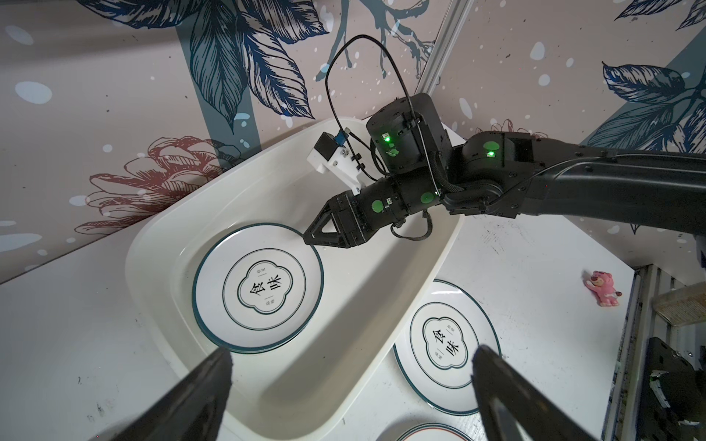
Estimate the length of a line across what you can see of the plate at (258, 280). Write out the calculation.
Actual span ≈ 17.7 cm
Edge pixels: (215, 244), (298, 332)
Span in pixels = √((298 - 215)² + (332 - 244)²) = 121 px
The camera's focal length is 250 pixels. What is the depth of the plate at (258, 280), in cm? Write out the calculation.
Depth = focal length × actual span / span in pixels = 250 × 17.7 / 121 = 36.6 cm
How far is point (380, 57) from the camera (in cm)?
59.8
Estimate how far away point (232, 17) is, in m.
0.341
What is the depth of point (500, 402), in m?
0.078
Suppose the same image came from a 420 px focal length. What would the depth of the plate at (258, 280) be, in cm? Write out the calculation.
Depth = focal length × actual span / span in pixels = 420 × 17.7 / 121 = 61.4 cm
